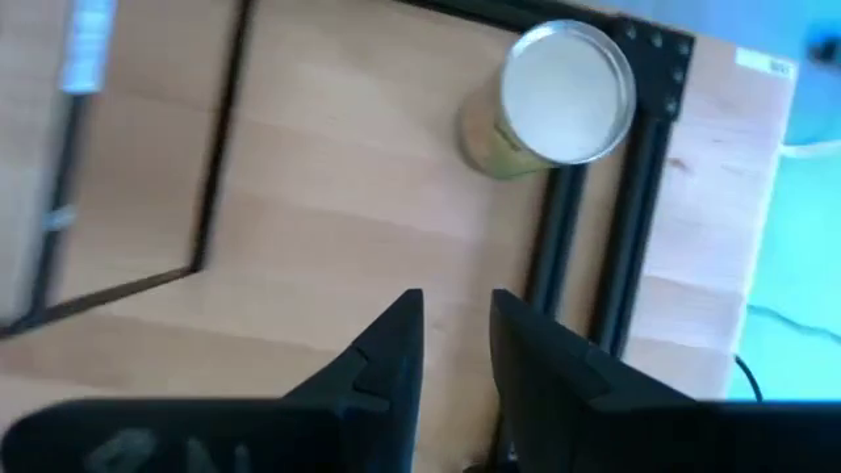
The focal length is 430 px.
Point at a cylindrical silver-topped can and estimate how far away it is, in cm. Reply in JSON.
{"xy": [547, 117], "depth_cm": 21.3}
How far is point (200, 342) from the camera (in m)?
0.278
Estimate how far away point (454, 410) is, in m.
0.301
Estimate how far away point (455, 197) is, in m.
0.296
